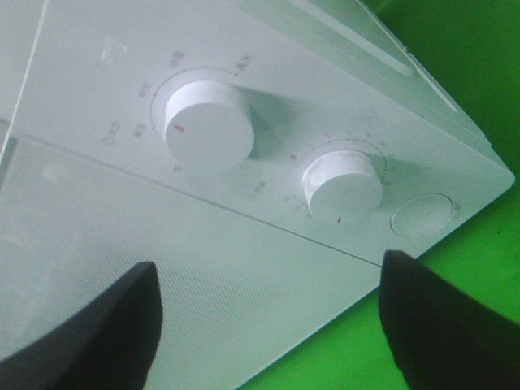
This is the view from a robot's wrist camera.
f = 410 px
In 3D, how far are the fingertips from the round button? Answer: 13.5 cm
